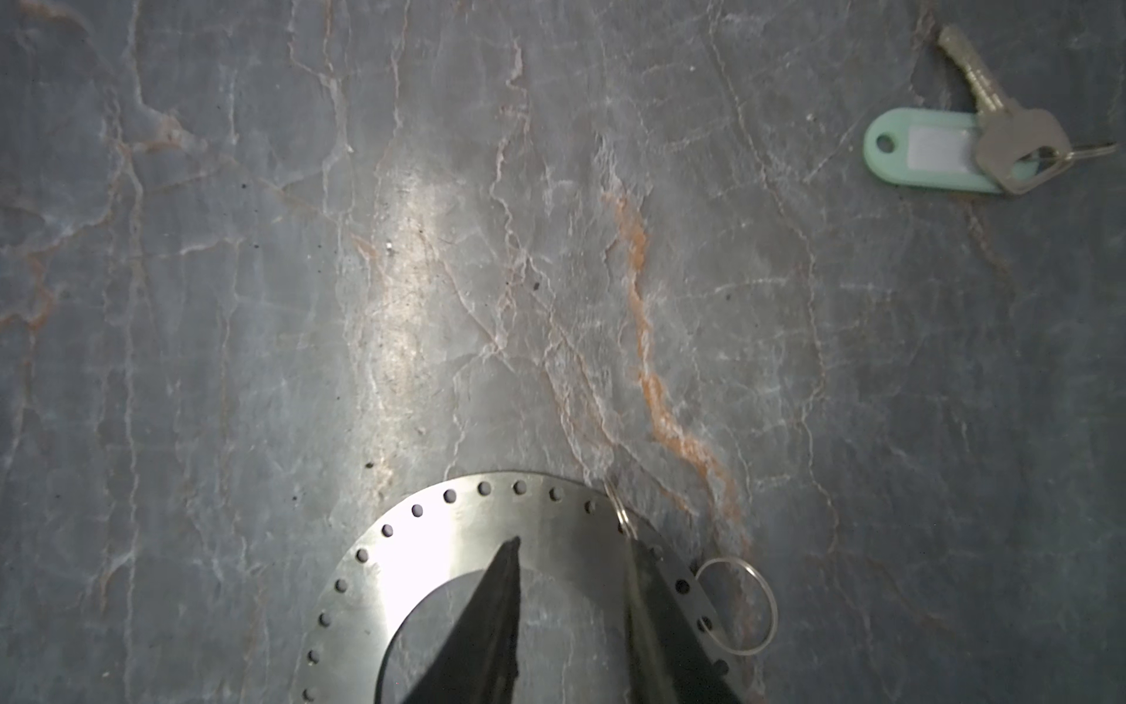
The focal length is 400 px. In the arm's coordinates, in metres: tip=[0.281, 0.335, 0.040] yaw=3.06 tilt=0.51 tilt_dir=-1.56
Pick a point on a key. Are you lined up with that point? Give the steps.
Key: at (1022, 133)
Where the gripper would land: (569, 514)
Gap right in the picture ≈ 0.135 m
Gap up in the picture ≈ 0.106 m
Picture right, in the arm's axes = (cos(yaw), sin(yaw)) = (cos(3.06), sin(3.06)) = (-0.997, 0.082)
Picture up, in the arm's axes = (-sin(yaw), cos(yaw)) = (-0.082, -0.997)
Move = gap right * picture right + gap up * picture up = 0.135 * (-0.997, 0.082) + 0.106 * (-0.082, -0.997) = (-0.143, -0.095) m
Goal = tip + move = (0.281, 0.335) + (-0.143, -0.095) = (0.138, 0.240) m
Distance to move = sqrt((-0.143)^2 + (-0.095)^2) = 0.172 m
Lined up (within 0.02 m)? 0.172 >= 0.02, so no
